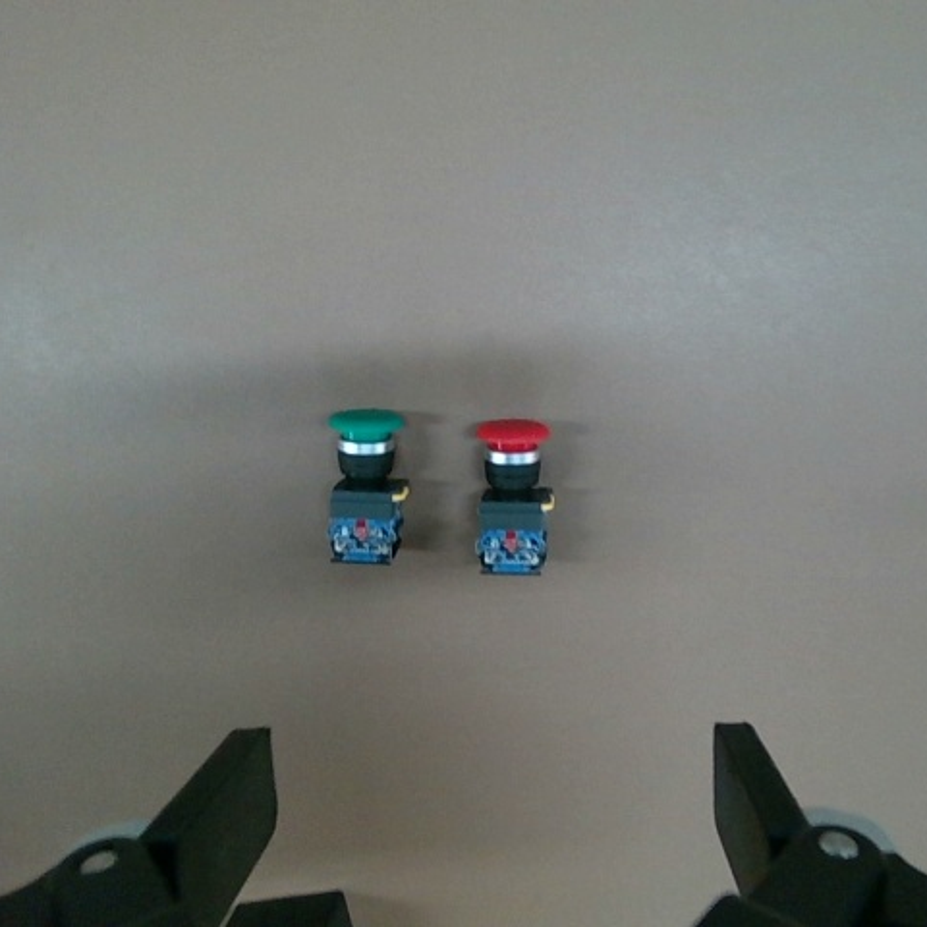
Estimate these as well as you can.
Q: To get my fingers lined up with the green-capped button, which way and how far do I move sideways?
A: 7.6cm left to line up with the green-capped button.
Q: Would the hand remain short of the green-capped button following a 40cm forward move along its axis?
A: No.
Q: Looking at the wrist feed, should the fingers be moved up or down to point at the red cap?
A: Up in the wrist-cam view.
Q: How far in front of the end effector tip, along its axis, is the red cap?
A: Close to 22.0cm.
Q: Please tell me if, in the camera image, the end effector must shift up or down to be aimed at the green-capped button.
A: Head up to aim at the green-capped button.
